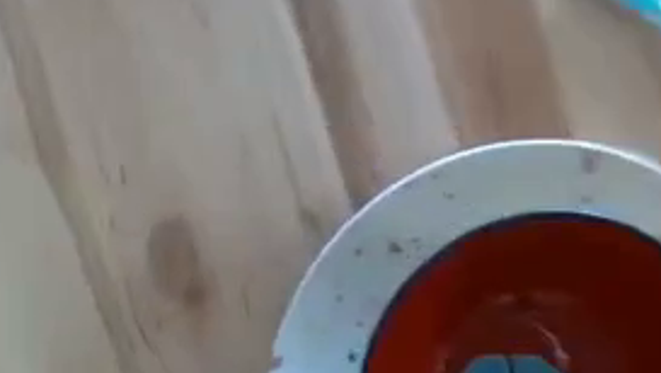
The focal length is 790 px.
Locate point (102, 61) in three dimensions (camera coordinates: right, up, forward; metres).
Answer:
(-0.078, 0.043, 0.293)

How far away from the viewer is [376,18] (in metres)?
0.292

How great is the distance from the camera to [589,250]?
0.933 feet

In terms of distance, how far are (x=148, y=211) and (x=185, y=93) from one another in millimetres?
44

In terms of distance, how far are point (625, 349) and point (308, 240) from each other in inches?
4.98

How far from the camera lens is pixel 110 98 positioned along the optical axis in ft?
0.958

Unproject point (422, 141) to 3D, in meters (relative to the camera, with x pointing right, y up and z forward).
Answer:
(0.035, 0.016, 0.290)

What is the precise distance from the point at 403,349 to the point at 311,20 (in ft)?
0.405

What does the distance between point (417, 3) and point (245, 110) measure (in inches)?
2.88

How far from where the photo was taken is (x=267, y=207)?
0.289 m

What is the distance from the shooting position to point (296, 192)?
0.289 m

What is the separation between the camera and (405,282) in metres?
0.284

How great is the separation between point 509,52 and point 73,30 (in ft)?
0.506

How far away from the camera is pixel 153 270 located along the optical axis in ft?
0.947

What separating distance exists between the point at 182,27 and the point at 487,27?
0.109m

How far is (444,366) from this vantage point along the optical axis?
0.286m

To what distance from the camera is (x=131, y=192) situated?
0.952 ft

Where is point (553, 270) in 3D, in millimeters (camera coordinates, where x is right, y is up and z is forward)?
(83, -31, 285)
